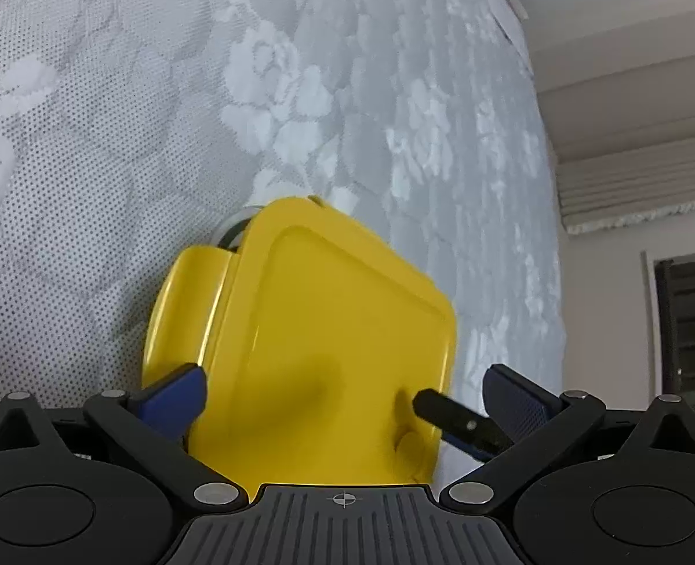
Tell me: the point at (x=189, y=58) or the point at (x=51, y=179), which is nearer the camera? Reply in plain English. The nearer to the camera, of the point at (x=189, y=58) and the point at (x=51, y=179), is the point at (x=51, y=179).
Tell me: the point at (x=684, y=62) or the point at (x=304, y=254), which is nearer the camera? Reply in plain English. The nearer to the camera, of the point at (x=684, y=62) and the point at (x=304, y=254), is the point at (x=304, y=254).
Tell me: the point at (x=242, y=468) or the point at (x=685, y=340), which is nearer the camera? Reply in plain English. The nearer to the camera, of the point at (x=242, y=468) and the point at (x=685, y=340), is the point at (x=242, y=468).
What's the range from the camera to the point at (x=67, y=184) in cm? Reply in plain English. The estimated depth of the point at (x=67, y=184) from the camera is 17.1 cm.
